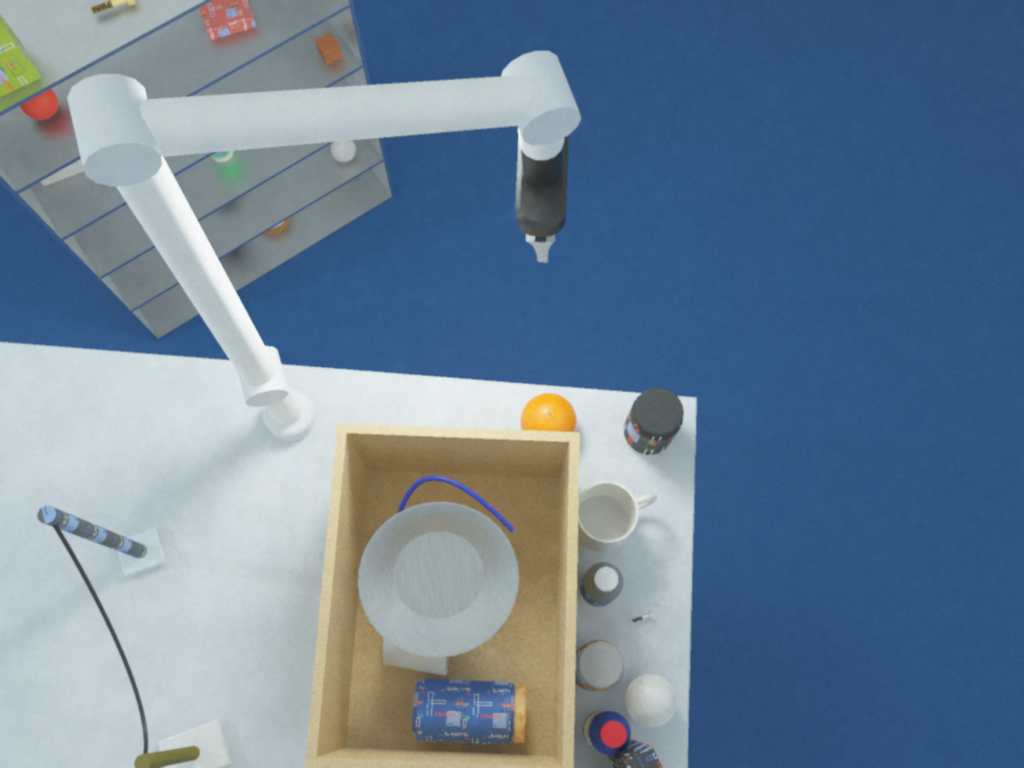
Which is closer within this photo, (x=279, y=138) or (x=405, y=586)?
(x=279, y=138)

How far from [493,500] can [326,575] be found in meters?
0.32

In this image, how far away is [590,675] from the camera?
121.2cm

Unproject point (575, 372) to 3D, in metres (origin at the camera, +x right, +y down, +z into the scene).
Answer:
(0.148, -0.027, 2.310)

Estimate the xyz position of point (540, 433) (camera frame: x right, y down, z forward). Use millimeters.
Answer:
(35, 61, 1221)

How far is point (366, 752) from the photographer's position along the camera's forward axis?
4.039 feet

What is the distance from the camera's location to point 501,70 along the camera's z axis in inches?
100.56

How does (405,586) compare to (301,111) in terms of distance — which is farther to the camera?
(405,586)

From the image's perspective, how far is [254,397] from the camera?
4.070 ft

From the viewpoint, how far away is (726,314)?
2358 millimetres

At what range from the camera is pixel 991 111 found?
2.53 meters

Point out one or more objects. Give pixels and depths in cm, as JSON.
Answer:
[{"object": "mug", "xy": [608, 515], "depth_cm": 140.9}, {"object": "jar", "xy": [469, 711], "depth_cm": 125.5}]

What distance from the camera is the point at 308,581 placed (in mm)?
1381

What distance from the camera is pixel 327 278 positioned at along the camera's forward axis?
2375mm

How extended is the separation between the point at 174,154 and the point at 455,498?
771 millimetres

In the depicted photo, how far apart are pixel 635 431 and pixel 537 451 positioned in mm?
166

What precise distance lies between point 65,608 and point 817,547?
1537 millimetres

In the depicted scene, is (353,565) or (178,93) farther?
(178,93)
